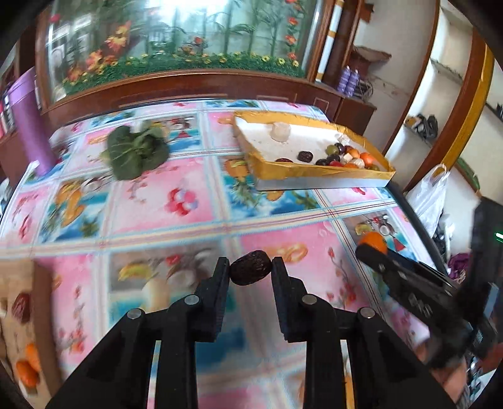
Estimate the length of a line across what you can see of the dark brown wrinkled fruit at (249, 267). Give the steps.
Real size ≈ 1.9 cm
Opposite edges: (243, 255), (257, 281)
Size in the image = sqrt((257 - 243)^2 + (281 - 255)^2) = 30 px
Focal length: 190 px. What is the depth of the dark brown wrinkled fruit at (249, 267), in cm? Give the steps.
Distance from the camera = focal length * real size / size in the image = 190 * 1.9 / 30 = 12.0 cm
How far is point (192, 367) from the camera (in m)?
0.045
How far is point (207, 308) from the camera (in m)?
0.074
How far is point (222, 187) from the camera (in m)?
0.247
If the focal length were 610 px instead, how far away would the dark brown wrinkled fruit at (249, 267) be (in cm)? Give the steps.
Distance from the camera = focal length * real size / size in the image = 610 * 1.9 / 30 = 38.6 cm
